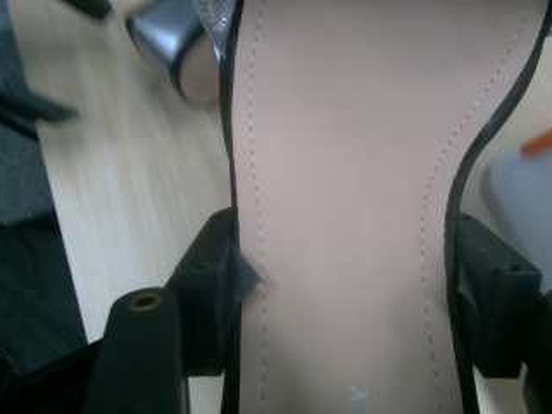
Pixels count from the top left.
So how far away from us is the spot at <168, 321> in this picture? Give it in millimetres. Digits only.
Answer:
62
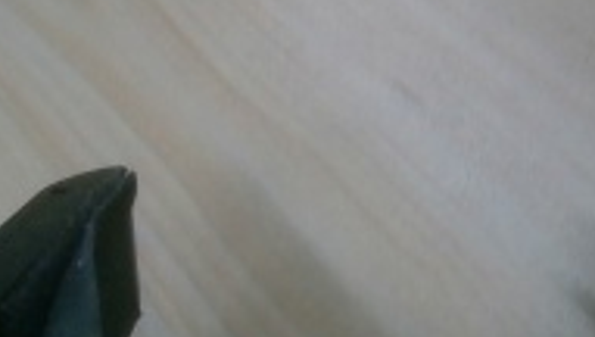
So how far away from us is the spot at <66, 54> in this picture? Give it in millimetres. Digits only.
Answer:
153
